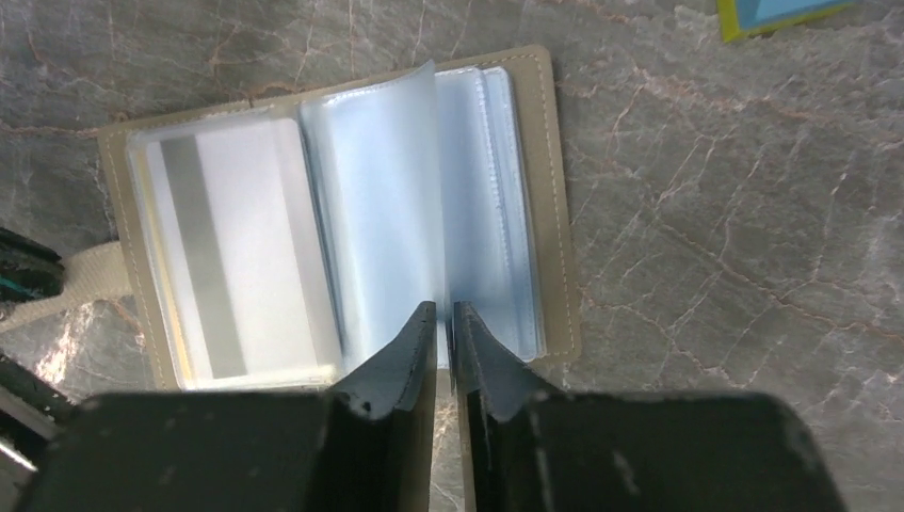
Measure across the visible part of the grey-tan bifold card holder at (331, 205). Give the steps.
Physical size ≈ 17.5 cm
Edge pixels: (82, 257), (565, 201)
Size in the image = sqrt((565 - 82)^2 + (257 - 201)^2) = 486 px
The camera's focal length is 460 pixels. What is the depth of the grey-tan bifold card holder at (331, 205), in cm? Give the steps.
Distance from the camera = focal length * physical size / size in the image = 460 * 17.5 / 486 = 16.6 cm
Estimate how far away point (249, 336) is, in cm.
16.4
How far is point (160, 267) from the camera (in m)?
0.167
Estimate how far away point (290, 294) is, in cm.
16.1
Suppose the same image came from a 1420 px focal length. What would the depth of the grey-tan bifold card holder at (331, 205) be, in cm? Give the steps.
Distance from the camera = focal length * physical size / size in the image = 1420 * 17.5 / 486 = 51.1 cm
